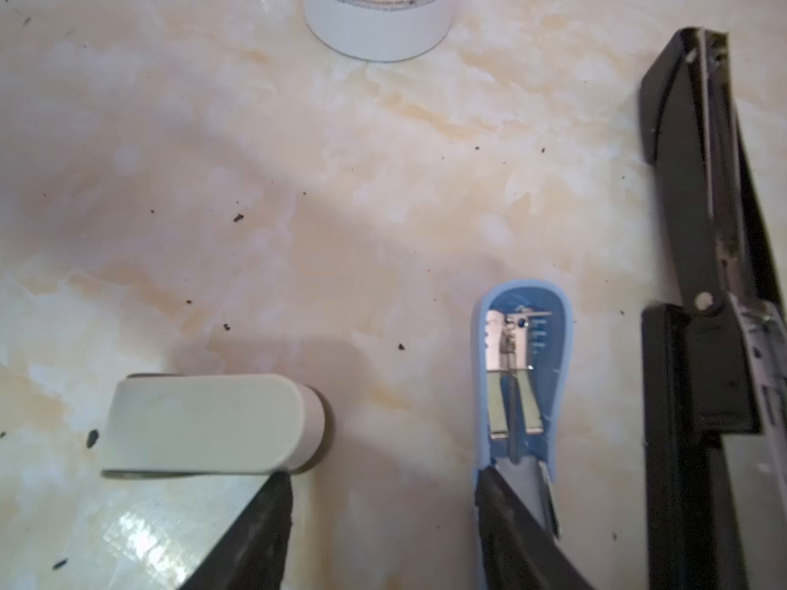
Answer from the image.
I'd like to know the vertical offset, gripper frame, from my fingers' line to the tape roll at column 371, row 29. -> Go 125 millimeters up.
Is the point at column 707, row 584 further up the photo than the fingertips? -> No.
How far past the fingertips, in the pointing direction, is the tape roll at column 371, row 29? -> Around 148 millimeters forward.
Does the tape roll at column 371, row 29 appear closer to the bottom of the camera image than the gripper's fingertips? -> No.
